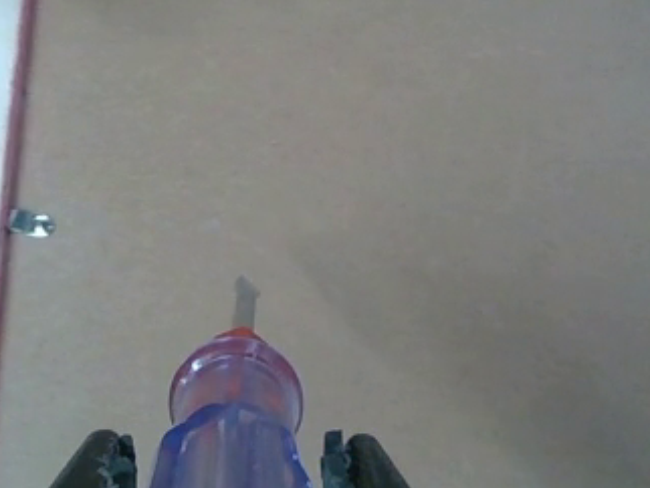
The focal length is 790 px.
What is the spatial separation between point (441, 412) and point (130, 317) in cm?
11.3

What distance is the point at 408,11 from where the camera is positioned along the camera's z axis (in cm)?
31.0

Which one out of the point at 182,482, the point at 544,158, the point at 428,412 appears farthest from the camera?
the point at 544,158

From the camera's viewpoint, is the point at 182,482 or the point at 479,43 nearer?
the point at 182,482

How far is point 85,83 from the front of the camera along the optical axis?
0.986 feet

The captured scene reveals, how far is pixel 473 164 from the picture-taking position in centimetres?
29.9

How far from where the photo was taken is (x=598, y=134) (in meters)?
0.30

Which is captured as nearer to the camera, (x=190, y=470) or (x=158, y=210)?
(x=190, y=470)

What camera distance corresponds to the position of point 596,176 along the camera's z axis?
30.2cm

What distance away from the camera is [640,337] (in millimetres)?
288

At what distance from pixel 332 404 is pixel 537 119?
0.13 m

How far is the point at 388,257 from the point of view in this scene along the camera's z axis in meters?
0.29

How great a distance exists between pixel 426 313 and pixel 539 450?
0.06 metres

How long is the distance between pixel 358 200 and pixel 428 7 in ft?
0.27

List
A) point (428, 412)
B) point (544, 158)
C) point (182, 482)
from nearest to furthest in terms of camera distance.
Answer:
point (182, 482) < point (428, 412) < point (544, 158)

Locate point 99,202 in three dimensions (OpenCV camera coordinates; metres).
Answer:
(-0.085, -0.016, 0.291)

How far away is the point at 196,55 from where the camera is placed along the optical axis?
30.3 cm

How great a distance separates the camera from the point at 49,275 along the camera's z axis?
0.932 feet

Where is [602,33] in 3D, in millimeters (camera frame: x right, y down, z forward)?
(105, -81, 314)

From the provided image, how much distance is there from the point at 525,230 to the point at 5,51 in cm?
21.3

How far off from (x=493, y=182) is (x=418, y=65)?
53 millimetres

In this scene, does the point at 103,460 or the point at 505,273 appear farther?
the point at 505,273

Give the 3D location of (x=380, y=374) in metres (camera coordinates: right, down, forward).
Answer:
(0.018, 0.045, 0.281)
